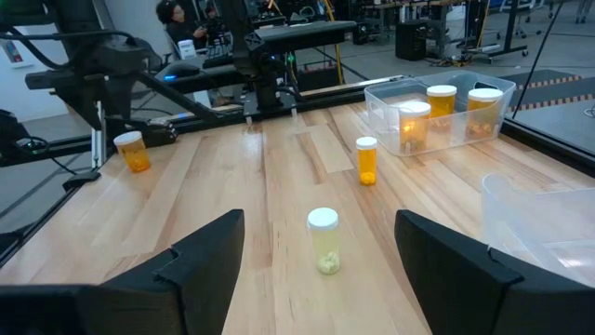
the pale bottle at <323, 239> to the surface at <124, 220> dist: 12.3 inches
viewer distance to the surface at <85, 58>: 17.5 inches
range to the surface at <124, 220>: 16.9 inches
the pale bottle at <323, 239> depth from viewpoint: 10.8 inches
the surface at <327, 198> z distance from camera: 15.9 inches
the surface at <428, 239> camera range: 3.4 inches
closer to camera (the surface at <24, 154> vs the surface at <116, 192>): the surface at <116, 192>
